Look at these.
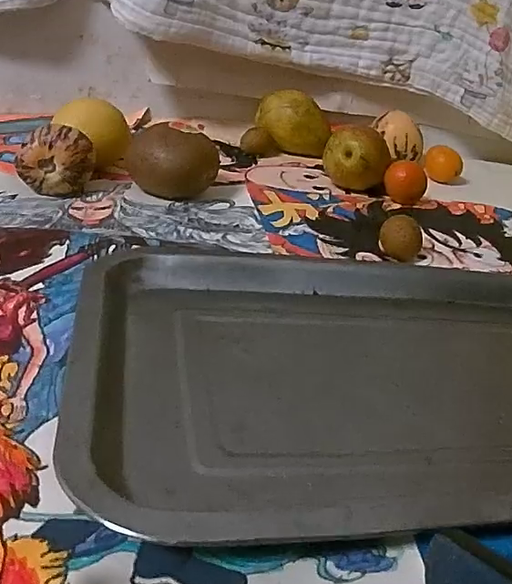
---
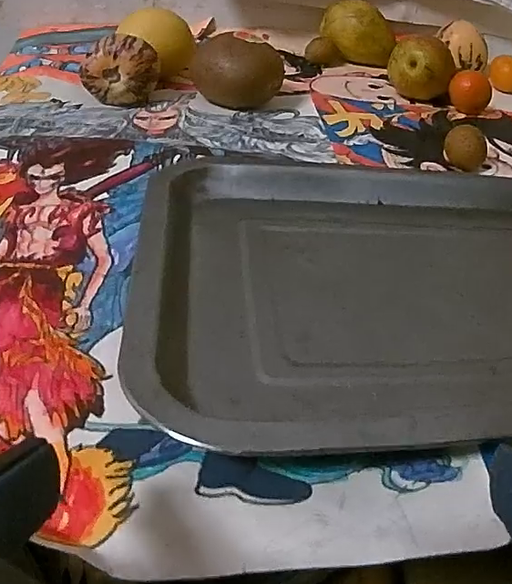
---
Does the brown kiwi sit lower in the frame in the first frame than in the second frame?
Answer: yes
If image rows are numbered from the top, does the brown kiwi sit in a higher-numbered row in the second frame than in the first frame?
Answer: no
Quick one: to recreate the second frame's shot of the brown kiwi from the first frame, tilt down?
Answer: yes
